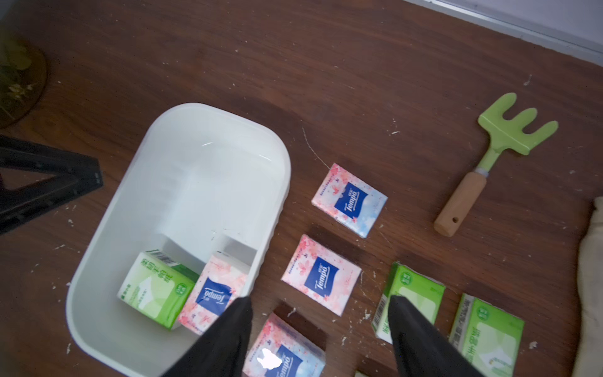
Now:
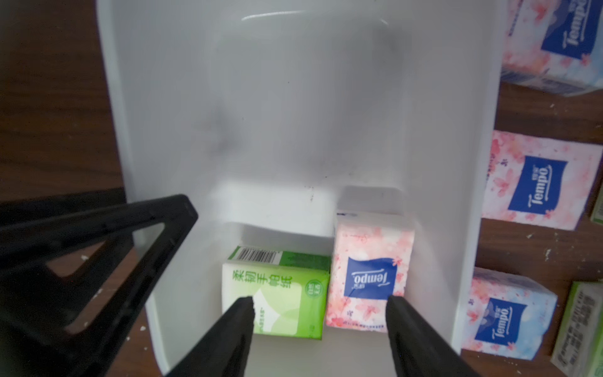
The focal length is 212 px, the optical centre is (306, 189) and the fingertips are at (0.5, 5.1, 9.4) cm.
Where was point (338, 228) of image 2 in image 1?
[210, 257]
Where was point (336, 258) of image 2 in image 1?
[201, 275]
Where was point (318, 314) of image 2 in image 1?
[176, 309]
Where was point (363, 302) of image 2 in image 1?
[203, 311]
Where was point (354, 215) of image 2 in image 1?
[226, 255]
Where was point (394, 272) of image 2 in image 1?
[228, 297]
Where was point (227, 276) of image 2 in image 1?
[138, 260]
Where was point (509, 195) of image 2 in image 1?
[305, 276]
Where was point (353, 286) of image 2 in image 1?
[202, 297]
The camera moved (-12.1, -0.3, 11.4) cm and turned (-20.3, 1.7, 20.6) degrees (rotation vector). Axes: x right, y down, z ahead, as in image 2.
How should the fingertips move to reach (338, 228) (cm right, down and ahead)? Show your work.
In image 1: (210, 257)
Lens distortion: small
With the camera's turn undone = (210, 257) rotated by (20.3, -1.7, -20.6) degrees = (225, 210)
Shift in x = 225 - 338 = -113 px
Pixels from centre = 225 - 306 = -81 px
Depth = (focal length × move right - pixels from centre × move ahead) / shift = (212 × (-12.1) - (-81) × 11.4) / (-113) = (-2565.2 - (-923.4)) / (-113) = -1641.8 / (-113) = 14.5 cm
Right of the camera ≈ 2.2 cm
Down from the camera ≈ 2.5 cm
Offset = (right, down, depth) - fingertips = (2.2, 2.5, 14.5) - (0.5, 5.1, 9.4) = (1.7, -2.6, 5.1) cm
Between the fingers? no
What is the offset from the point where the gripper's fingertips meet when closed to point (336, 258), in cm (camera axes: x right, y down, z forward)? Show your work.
In image 1: (201, 275)
Lens distortion: small
With the camera's turn undone = (201, 275) rotated by (20.3, -1.7, -20.6) degrees = (225, 227)
Shift in x = 225 - 336 = -111 px
Pixels from centre = 225 - 306 = -81 px
Depth = (focal length × move right - pixels from centre × move ahead) / shift = (212 × (-12.1) - (-81) × 11.4) / (-111) = (-2565.2 - (-923.4)) / (-111) = -1641.8 / (-111) = 14.8 cm
Right of the camera ≈ 2.1 cm
Down from the camera ≈ 4.5 cm
Offset = (right, down, depth) - fingertips = (2.1, 4.5, 14.8) - (0.5, 5.1, 9.4) = (1.6, -0.6, 5.4) cm
Between the fingers? no
